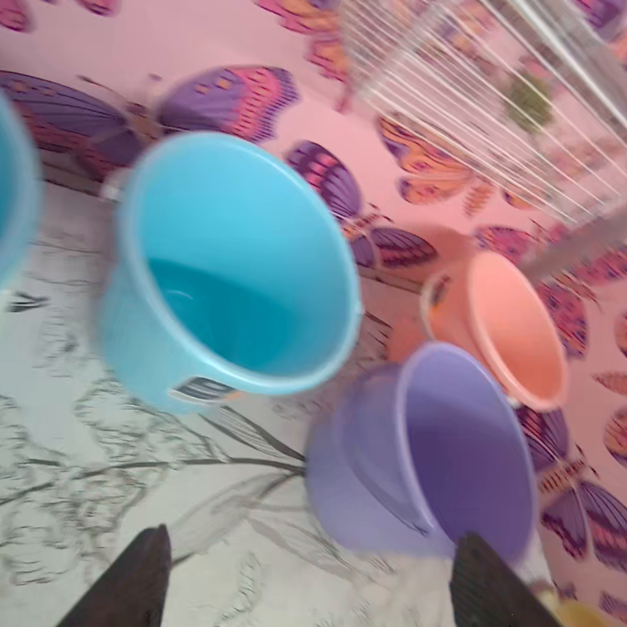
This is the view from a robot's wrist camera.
fingertip advance needed to reach the sky-blue bucket at pixel [270, 256]: 0.354 meters.
the sky-blue bucket at pixel [270, 256] sideways correction: Left: 0.042 meters.
